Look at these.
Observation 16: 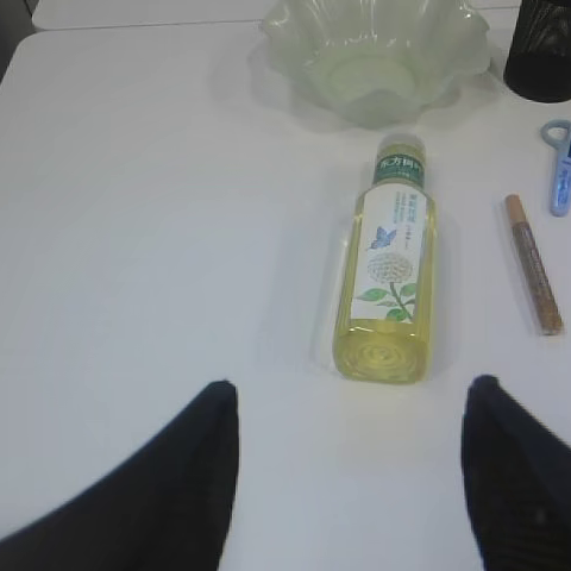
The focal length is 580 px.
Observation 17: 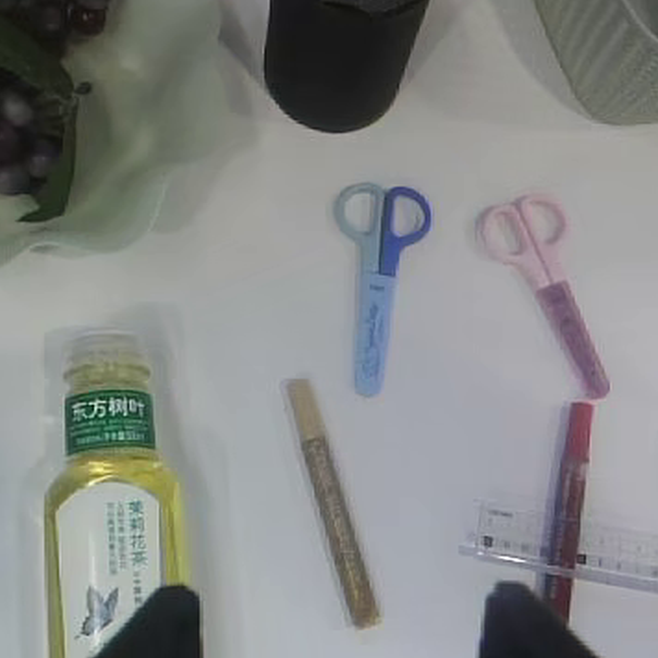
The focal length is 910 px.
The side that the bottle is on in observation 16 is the right.
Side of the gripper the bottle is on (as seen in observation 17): left
